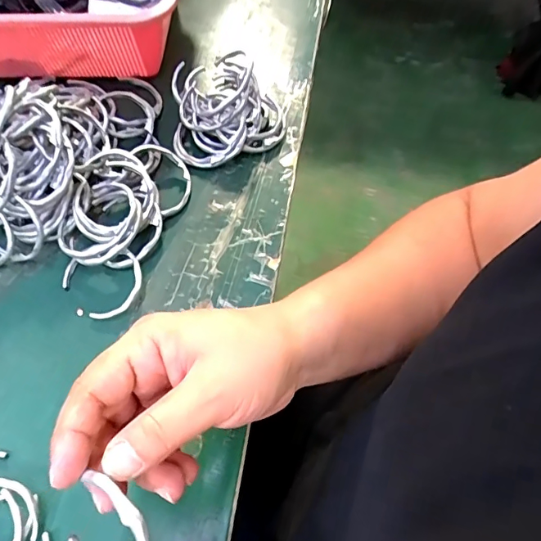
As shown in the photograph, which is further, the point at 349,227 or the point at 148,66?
the point at 349,227

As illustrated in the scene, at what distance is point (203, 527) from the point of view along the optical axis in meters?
0.262

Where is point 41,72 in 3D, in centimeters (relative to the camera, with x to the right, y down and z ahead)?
(-23.0, -19.8, 45.9)

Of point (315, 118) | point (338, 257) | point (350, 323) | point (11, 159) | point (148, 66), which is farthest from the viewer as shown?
point (315, 118)

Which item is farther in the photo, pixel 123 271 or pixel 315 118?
pixel 315 118

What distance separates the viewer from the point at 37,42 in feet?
1.385

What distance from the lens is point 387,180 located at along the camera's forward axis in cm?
135.9

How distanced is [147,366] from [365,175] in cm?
122.9

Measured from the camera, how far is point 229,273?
355mm

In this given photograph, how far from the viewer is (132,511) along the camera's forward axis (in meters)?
0.176

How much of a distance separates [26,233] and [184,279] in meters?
0.135

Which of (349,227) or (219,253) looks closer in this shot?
(219,253)

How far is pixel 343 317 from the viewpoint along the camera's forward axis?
24.4cm

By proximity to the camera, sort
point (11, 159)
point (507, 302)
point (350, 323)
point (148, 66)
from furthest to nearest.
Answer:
1. point (148, 66)
2. point (11, 159)
3. point (350, 323)
4. point (507, 302)

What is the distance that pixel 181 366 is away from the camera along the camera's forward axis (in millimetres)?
205

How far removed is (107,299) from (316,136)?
118.9 cm

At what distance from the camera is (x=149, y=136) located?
0.414 m

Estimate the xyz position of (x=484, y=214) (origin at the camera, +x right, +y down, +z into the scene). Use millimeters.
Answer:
(140, -36, 310)

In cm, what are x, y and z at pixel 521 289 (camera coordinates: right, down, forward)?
(11.1, 0.9, 20.8)

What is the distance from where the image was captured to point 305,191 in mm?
1306

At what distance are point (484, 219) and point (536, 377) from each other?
0.513ft

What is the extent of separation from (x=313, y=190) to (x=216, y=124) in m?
0.923

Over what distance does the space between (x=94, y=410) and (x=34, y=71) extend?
1.334 feet
